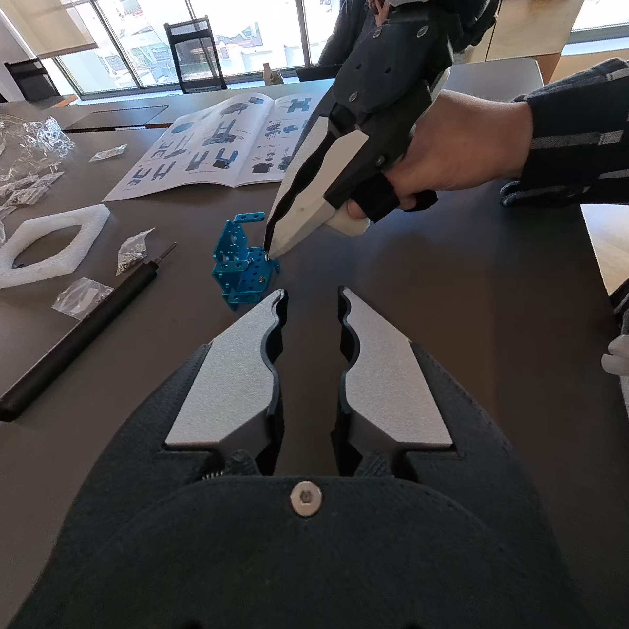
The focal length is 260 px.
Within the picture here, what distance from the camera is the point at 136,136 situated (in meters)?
0.512

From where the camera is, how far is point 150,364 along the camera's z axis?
204 millimetres

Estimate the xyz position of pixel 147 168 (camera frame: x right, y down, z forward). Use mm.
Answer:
(-261, -228, 413)

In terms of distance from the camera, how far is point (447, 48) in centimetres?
13.0

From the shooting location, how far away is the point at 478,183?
195mm

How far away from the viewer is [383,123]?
0.473 ft

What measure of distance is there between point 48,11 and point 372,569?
5.674 m

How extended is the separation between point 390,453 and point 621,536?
0.452 feet

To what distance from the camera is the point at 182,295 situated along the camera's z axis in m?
0.242

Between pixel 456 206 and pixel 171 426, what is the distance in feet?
0.916

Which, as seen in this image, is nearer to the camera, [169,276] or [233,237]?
[233,237]

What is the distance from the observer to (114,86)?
12.250 feet

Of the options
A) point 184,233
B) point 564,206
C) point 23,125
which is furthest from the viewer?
point 23,125

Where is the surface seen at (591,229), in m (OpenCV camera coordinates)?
(1.482, -0.455, 1.413)

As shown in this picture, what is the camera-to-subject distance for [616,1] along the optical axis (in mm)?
2048

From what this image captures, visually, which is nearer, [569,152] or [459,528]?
[459,528]
